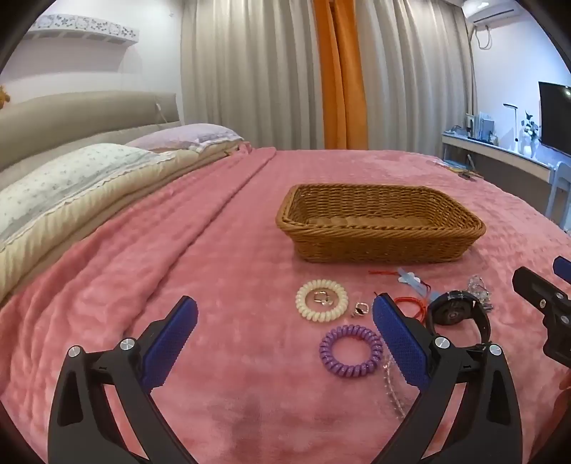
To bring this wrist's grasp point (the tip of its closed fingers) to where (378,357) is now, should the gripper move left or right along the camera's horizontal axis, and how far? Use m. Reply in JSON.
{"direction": "right", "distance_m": 0.076}

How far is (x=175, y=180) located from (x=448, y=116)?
248.2 cm

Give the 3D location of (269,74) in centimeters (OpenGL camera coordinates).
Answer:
(-14.6, 148.0, -161.7)

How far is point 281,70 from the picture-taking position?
5.191ft

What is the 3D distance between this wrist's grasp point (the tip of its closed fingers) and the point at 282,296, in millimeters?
102

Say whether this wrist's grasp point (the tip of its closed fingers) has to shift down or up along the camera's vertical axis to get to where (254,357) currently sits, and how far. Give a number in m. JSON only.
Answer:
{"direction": "down", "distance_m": 0.066}

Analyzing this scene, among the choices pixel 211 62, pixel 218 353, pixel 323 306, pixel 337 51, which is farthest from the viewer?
pixel 211 62

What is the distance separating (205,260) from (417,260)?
288 millimetres

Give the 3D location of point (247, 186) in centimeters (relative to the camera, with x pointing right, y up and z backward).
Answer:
(-11.3, 14.9, -63.7)

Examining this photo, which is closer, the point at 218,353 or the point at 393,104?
the point at 218,353

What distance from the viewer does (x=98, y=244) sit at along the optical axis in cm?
28.6

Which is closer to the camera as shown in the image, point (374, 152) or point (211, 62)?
point (374, 152)

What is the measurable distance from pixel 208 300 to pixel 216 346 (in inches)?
2.58

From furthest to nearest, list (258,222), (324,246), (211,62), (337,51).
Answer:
(211,62) → (337,51) → (258,222) → (324,246)

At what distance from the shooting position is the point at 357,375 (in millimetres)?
136

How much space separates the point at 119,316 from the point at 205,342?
108 millimetres

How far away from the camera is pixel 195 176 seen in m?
0.693

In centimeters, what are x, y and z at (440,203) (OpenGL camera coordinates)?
(28.0, 6.0, -32.2)

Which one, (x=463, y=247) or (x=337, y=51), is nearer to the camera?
(x=463, y=247)

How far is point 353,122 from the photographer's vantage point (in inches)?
69.62

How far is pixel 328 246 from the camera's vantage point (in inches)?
9.91

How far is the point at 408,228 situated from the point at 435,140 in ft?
7.430

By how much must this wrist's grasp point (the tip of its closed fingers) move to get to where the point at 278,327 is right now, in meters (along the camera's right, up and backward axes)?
(-0.006, -0.049, -0.061)

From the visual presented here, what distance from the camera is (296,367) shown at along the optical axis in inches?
6.00

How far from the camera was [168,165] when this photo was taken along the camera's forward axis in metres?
0.587

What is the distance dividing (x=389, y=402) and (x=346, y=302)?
4.34 inches

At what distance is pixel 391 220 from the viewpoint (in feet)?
1.169
